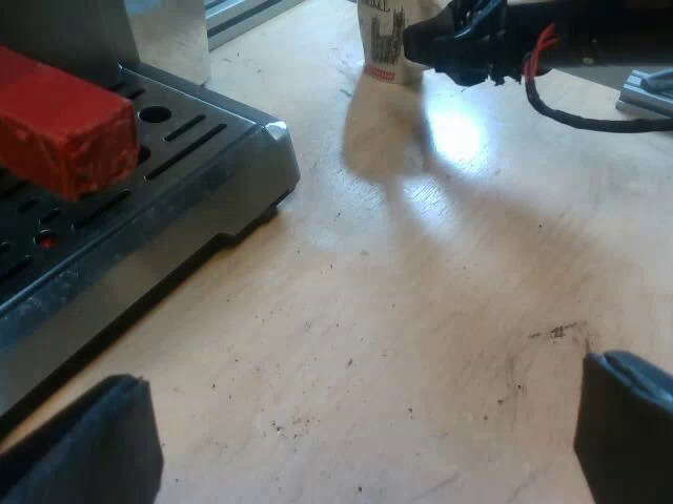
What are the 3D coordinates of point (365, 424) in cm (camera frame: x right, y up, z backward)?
(0.9, -7.3, -29.7)

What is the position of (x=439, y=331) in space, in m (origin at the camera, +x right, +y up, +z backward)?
(0.050, -0.034, -0.341)

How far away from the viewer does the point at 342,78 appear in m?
0.528

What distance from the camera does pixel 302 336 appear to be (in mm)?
332

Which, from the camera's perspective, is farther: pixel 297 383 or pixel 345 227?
pixel 345 227

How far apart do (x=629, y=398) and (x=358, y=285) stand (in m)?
0.267

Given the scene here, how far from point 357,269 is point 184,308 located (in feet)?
0.326

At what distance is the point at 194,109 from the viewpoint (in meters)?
0.380

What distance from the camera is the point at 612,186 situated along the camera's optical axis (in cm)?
44.7

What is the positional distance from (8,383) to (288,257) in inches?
6.38

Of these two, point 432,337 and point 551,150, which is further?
point 551,150

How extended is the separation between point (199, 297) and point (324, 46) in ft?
1.024

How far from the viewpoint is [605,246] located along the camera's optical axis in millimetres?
400

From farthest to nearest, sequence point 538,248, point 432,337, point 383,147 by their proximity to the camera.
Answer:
point 383,147 > point 538,248 > point 432,337

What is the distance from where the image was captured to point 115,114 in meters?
0.132

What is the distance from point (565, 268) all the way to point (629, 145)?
16.1 centimetres

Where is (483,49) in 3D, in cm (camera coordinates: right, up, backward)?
(8.6, 13.7, -40.1)

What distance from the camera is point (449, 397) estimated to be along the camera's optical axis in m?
0.311

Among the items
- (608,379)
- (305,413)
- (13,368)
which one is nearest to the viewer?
(608,379)

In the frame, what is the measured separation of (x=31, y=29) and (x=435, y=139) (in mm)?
271

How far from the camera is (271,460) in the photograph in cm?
28.1

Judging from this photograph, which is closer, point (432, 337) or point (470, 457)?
point (470, 457)

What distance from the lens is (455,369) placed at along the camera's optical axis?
1.062 feet
